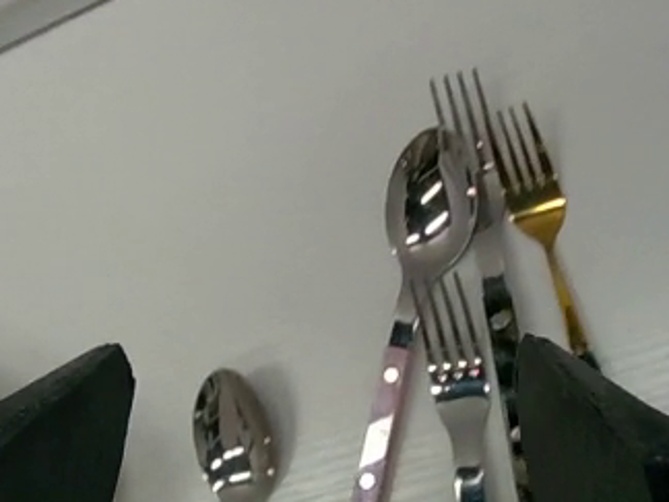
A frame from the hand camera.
> Suppose the image is cut in two down the middle and only the left piece is saved. Is the teal-handled fork near (459, 383) in the saved piece?
No.
> Is it true that the dark-handled fork near (473, 124) is anywhere but the left half of the image?
Yes.
> Because of the gold fork near (533, 193), which side of the frame is the safe lane, right or left?
Left.
> Pulling the dark-handled fork near (473, 124) to centre it in the picture: is the trailing edge its right or left side?
Right.
> Suppose the arm on whichever side of the frame is closer handles the teal-handled fork near (459, 383). Is that the right-side arm?
Yes.
